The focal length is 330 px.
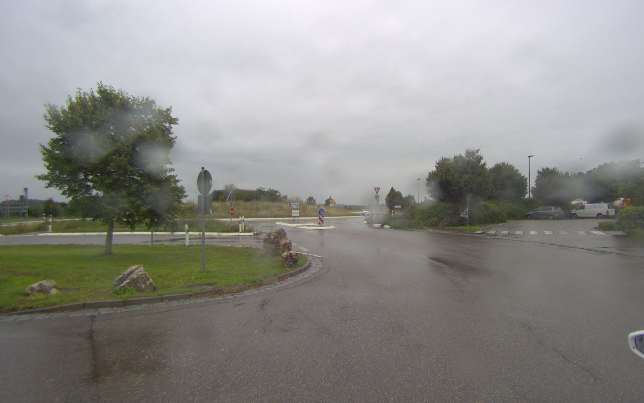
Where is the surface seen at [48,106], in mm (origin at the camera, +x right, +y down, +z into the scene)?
(-8020, -2727, 9597)

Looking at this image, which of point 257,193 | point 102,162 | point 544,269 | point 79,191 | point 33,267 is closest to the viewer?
point 33,267

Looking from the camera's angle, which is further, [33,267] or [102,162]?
[102,162]

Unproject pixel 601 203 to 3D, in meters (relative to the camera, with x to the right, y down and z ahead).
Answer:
(35.66, -0.01, 42.57)

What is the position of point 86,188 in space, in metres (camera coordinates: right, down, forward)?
(-8.12, -0.52, 11.26)

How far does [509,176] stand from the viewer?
44.0 meters

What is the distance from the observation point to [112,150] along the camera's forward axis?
10740 millimetres

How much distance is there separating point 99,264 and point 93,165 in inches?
145

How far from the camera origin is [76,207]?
40.1 feet

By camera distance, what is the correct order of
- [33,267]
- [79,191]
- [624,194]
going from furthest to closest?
[624,194] → [79,191] → [33,267]

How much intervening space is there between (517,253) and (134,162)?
13166 millimetres

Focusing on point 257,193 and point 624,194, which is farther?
point 257,193

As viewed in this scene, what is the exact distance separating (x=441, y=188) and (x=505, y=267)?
70.5ft

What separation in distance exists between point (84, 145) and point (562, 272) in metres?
13.8

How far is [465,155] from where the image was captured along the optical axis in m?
29.4

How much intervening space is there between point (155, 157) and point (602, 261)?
14623 mm

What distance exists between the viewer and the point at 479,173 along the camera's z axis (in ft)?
90.9

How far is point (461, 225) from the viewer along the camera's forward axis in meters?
26.2

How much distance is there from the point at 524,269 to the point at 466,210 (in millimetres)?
22724

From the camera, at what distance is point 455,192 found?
28075 mm

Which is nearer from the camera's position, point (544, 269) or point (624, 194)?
point (544, 269)

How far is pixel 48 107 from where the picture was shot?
958 centimetres

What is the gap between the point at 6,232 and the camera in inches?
1046
